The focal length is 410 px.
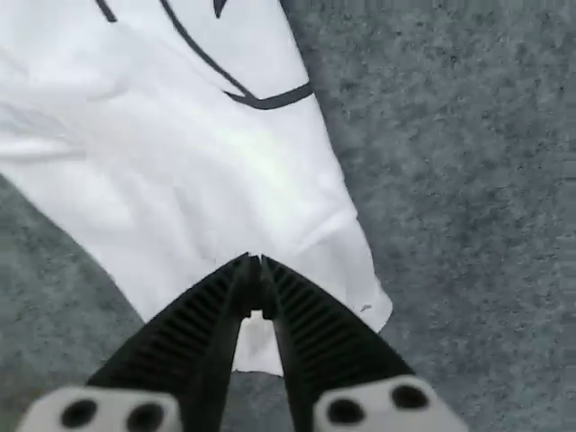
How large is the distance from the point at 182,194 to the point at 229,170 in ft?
0.071

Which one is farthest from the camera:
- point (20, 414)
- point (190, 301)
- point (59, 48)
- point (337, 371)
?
point (20, 414)

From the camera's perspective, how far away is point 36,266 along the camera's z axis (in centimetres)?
18.5

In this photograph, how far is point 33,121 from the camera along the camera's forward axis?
153 millimetres

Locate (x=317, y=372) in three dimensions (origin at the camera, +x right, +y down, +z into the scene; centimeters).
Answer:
(0.7, 3.4, 8.6)

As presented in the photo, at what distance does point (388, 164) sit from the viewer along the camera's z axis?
6.94 inches

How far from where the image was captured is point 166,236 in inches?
6.69

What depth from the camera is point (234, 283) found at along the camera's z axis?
0.117 meters

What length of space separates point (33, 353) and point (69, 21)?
0.525 feet

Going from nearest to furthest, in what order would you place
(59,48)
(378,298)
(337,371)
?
(337,371) < (59,48) < (378,298)

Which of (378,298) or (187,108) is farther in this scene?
(378,298)

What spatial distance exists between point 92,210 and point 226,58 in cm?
7.9

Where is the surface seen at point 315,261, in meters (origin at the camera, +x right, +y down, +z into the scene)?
(0.014, 0.022, 0.177)

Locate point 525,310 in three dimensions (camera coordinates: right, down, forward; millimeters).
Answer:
(130, 54, 221)

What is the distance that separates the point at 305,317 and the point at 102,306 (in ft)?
0.433

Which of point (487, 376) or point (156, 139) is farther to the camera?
point (487, 376)

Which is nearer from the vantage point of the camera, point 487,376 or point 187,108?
point 187,108

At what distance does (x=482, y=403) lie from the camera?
0.252 meters

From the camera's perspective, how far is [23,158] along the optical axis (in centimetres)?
15.8

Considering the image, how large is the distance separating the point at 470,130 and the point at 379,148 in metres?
0.039

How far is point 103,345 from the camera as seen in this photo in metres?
0.207

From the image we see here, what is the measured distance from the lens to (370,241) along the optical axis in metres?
0.192

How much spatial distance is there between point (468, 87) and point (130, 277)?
0.532ft
